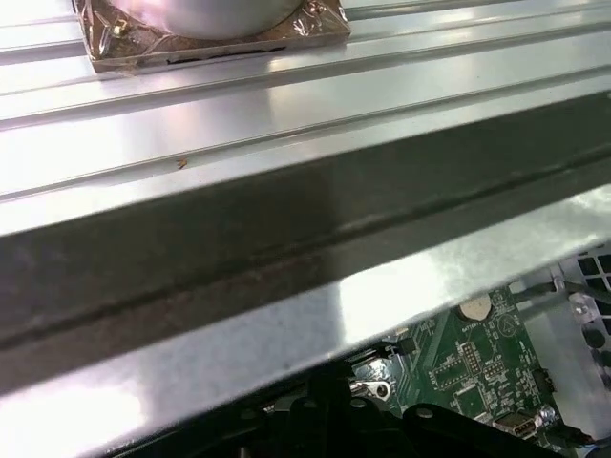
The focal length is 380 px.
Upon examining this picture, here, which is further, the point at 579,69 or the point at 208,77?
the point at 579,69

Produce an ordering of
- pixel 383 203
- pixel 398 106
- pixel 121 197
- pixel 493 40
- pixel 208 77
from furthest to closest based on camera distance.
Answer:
pixel 493 40 → pixel 398 106 → pixel 208 77 → pixel 121 197 → pixel 383 203

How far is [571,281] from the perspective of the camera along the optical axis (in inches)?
9.62

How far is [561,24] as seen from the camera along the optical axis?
308 mm

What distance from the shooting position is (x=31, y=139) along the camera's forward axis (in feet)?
0.638

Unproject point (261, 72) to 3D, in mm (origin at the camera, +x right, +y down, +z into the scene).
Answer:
(-26, -100, 234)

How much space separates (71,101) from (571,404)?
0.338 metres

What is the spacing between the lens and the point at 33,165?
192 mm

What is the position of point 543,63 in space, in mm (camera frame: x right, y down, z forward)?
(188, -133, 293)

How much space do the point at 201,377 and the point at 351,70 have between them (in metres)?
0.253

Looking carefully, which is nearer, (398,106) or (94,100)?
(94,100)

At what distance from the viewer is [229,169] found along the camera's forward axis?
21.7cm

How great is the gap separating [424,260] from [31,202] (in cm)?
21.2

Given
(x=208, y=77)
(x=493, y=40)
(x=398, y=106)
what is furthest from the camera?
(x=493, y=40)

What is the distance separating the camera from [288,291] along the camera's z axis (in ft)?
0.115

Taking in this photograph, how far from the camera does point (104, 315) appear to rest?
29 millimetres

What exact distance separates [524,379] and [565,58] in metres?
0.255

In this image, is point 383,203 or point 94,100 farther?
point 94,100

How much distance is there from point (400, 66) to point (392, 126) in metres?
0.048

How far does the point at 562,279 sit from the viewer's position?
24.2cm

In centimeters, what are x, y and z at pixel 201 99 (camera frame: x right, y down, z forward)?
(-5.9, -7.9, 22.2)

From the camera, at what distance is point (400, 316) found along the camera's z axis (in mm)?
38
